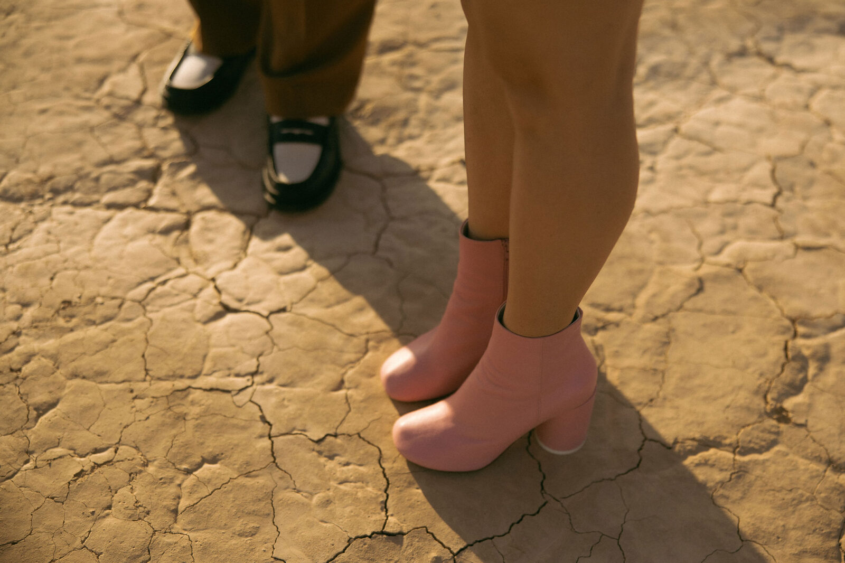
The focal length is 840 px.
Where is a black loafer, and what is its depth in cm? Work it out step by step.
Position in the image: (317, 177)
Opposite edges: (289, 210), (315, 123)
Size in pixels = √((315 − 289)² + (210 − 123)²) = 91 px
Physical size ≈ 12.9 cm
Distance = focal length × physical size / size in pixels = 840 × 12.9 / 91 = 119.1 cm
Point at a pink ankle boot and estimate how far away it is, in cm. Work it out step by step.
Position in the image: (508, 402)
Opposite edges: (403, 454), (594, 359)
Size in pixels = √((594 − 403)² + (454 − 359)²) = 213 px
Physical size ≈ 22.1 cm
Distance = focal length × physical size / size in pixels = 840 × 22.1 / 213 = 87.2 cm
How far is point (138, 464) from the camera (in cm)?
91.3
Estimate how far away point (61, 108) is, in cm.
131.3
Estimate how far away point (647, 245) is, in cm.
114.5
